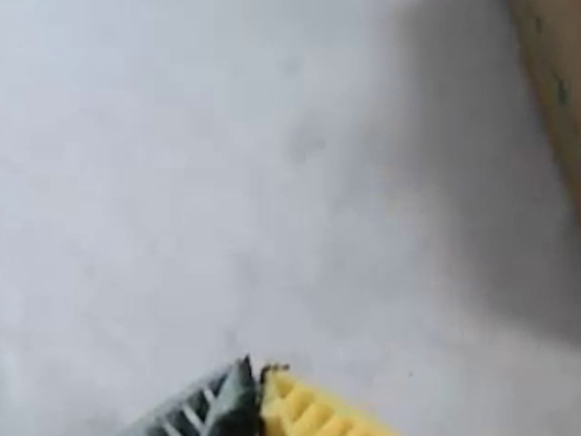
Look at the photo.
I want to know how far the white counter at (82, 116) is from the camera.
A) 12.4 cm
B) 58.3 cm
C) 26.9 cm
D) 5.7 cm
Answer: C
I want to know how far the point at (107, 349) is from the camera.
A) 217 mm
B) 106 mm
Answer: A
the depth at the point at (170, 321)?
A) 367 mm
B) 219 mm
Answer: B
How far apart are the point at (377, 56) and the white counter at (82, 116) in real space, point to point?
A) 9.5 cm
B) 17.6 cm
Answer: A
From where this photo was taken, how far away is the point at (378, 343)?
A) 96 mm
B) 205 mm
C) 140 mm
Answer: B
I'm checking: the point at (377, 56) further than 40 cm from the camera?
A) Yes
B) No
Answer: B
